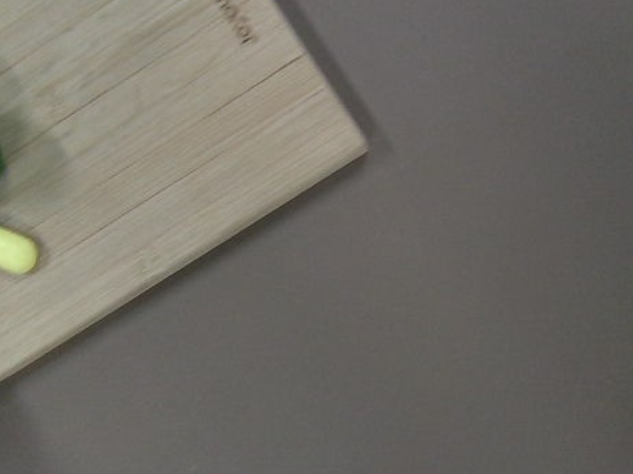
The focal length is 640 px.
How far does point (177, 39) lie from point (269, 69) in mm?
58

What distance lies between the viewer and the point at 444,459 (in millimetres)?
364

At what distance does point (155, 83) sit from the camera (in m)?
0.380

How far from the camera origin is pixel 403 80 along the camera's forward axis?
37.4cm

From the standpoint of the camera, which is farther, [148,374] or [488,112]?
[148,374]

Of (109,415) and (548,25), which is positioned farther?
(109,415)

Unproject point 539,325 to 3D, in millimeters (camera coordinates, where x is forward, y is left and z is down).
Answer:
(359, -127, 51)

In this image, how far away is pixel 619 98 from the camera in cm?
35.7

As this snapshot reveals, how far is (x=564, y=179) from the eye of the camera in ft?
1.180

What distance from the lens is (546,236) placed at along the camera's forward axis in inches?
14.18

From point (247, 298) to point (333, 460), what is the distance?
10.8 cm

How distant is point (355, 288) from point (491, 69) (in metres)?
0.150

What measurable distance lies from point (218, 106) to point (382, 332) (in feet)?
0.530

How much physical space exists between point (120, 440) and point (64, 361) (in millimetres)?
59

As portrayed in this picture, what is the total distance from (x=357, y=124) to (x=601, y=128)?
0.139m

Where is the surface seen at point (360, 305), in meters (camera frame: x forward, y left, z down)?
(0.374, -0.026, 0.040)

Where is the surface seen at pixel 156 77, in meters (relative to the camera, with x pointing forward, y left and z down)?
(0.380, 0.092, -0.092)

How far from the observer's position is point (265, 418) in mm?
379

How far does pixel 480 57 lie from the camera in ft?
1.209

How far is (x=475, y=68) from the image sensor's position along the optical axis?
36.9 centimetres

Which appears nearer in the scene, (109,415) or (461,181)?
(461,181)
